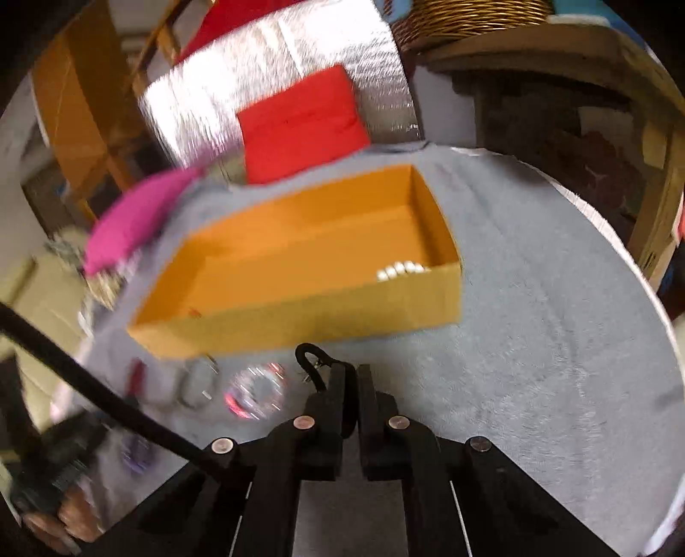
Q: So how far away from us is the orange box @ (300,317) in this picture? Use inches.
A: The depth is 7.7 in.
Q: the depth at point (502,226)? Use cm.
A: The camera is 25.0 cm from point (502,226).
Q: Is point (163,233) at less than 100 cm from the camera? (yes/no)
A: yes
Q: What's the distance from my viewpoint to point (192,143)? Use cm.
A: Point (192,143) sits about 78.3 cm away.
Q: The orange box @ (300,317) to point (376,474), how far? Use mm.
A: About 141 mm.
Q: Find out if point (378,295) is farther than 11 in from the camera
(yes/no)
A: no
